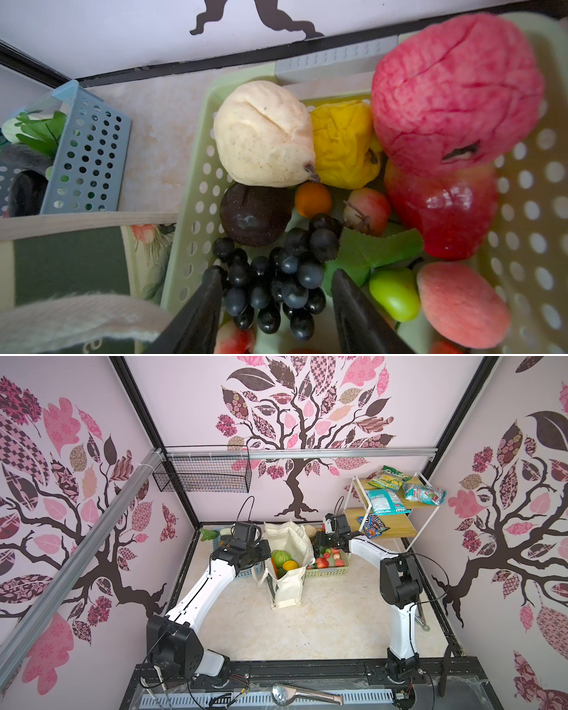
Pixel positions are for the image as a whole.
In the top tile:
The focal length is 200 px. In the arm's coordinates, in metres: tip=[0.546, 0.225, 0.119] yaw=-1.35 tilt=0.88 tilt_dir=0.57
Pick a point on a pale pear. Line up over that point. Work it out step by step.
Pale pear: at (263, 135)
Where the gripper would land: (298, 270)
Offset right in the image ≈ -0.006 m
Offset up in the image ≈ 0.074 m
Image right, in the arm's axes = (cos(yaw), sin(yaw)) = (cos(-1.35), sin(-1.35)) = (0.219, -0.976)
Image up, in the arm's axes = (-sin(yaw), cos(yaw)) = (0.976, 0.219)
Move = offset right * image right + offset up * image up = -0.006 * (0.219, -0.976) + 0.074 * (0.976, 0.219) = (0.071, 0.022) m
New position = tip + move = (0.546, 0.225) + (0.071, 0.022) = (0.617, 0.247) m
Length of the move = sqrt(0.071^2 + 0.022^2) = 0.074 m
Lined up before moving (within 0.02 m)? 0.074 >= 0.02, so no
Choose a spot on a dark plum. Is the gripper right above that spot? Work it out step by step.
Dark plum: at (251, 214)
Where the gripper would land: (298, 270)
Offset right in the image ≈ -0.033 m
Offset up in the image ≈ 0.035 m
Image right, in the arm's axes = (cos(yaw), sin(yaw)) = (cos(-1.35), sin(-1.35)) = (0.219, -0.976)
Image up, in the arm's axes = (-sin(yaw), cos(yaw)) = (0.976, 0.219)
Move = offset right * image right + offset up * image up = -0.033 * (0.219, -0.976) + 0.035 * (0.976, 0.219) = (0.027, 0.040) m
New position = tip + move = (0.546, 0.225) + (0.027, 0.040) = (0.573, 0.265) m
Length of the move = sqrt(0.027^2 + 0.040^2) = 0.048 m
Lined up (within 0.02 m)? 0.048 >= 0.02, so no
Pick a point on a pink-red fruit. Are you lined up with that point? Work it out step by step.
Pink-red fruit: at (454, 91)
Where the gripper would land: (298, 270)
Offset right in the image ≈ 0.085 m
Offset up in the image ≈ 0.071 m
Image right, in the arm's axes = (cos(yaw), sin(yaw)) = (cos(-1.35), sin(-1.35)) = (0.219, -0.976)
Image up, in the arm's axes = (-sin(yaw), cos(yaw)) = (0.976, 0.219)
Move = offset right * image right + offset up * image up = 0.085 * (0.219, -0.976) + 0.071 * (0.976, 0.219) = (0.088, -0.067) m
New position = tip + move = (0.546, 0.225) + (0.088, -0.067) = (0.634, 0.158) m
Length of the move = sqrt(0.088^2 + (-0.067)^2) = 0.111 m
Lined up (within 0.02 m)? 0.111 >= 0.02, so no
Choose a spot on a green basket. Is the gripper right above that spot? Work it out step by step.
Green basket: at (197, 184)
Where the gripper would land: (298, 270)
Offset right in the image ≈ -0.077 m
Offset up in the image ≈ 0.058 m
Image right, in the arm's axes = (cos(yaw), sin(yaw)) = (cos(-1.35), sin(-1.35)) = (0.219, -0.976)
Image up, in the arm's axes = (-sin(yaw), cos(yaw)) = (0.976, 0.219)
Move = offset right * image right + offset up * image up = -0.077 * (0.219, -0.976) + 0.058 * (0.976, 0.219) = (0.040, 0.088) m
New position = tip + move = (0.546, 0.225) + (0.040, 0.088) = (0.586, 0.313) m
Length of the move = sqrt(0.040^2 + 0.088^2) = 0.097 m
Lined up (within 0.02 m)? 0.097 >= 0.02, so no
